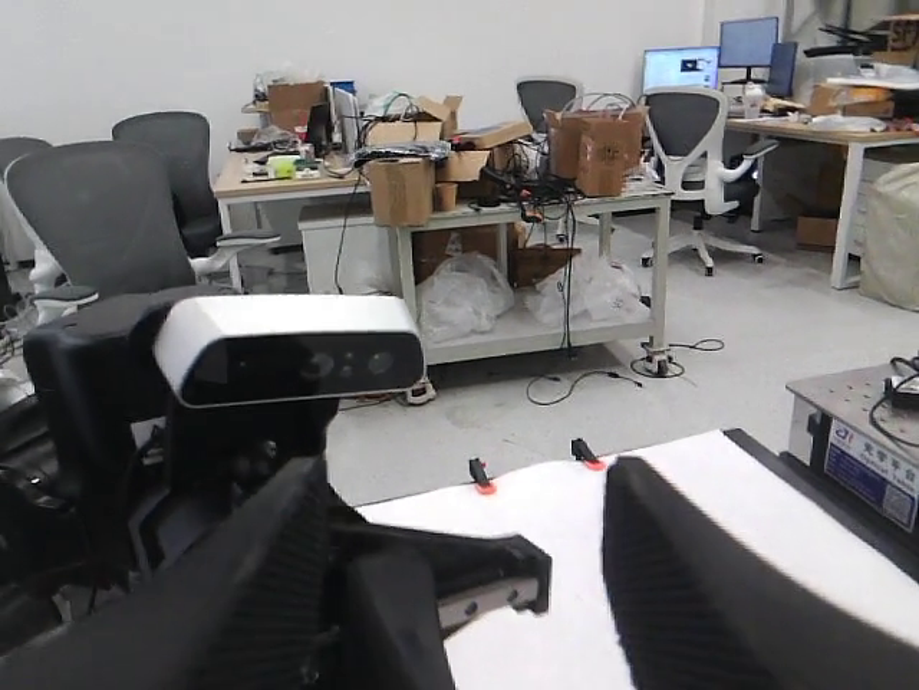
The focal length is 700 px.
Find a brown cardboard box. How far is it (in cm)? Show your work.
Position in the image: (292, 101)
Edge pixels: (297, 84), (297, 125)
Size in the image = 125 - 84 = 41 px
Actual size: about 19.2 cm
Distance = focal length * actual size / size in the image = 700 * 19.2 / 41 = 327.8 cm
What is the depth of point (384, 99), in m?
2.869
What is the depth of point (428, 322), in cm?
251.1
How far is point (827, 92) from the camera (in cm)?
315.5
